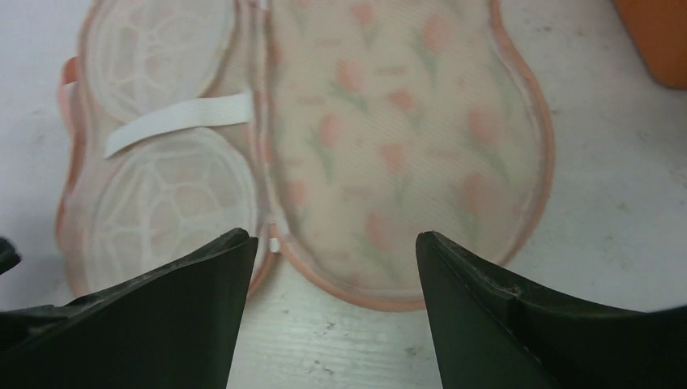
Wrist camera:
Prompt: Would the orange bin located at (654, 18) be cut away before the middle if you cropped the photo bit by bit from its right side?
Response: Yes.

Prompt: Suppose the orange bin located at (654, 18) moved straight down the image without any sideways drift. Would it end up in the right half of the frame?
Response: Yes.

